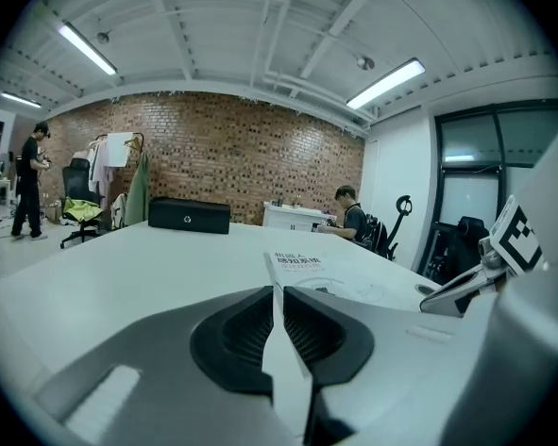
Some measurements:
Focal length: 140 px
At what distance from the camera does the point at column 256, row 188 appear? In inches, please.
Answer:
Approx. 82.5 in
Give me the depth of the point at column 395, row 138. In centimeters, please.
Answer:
Approx. 172.7 cm
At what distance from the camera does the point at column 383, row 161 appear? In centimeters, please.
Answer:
Approx. 199.8 cm
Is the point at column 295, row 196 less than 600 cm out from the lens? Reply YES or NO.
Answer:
YES
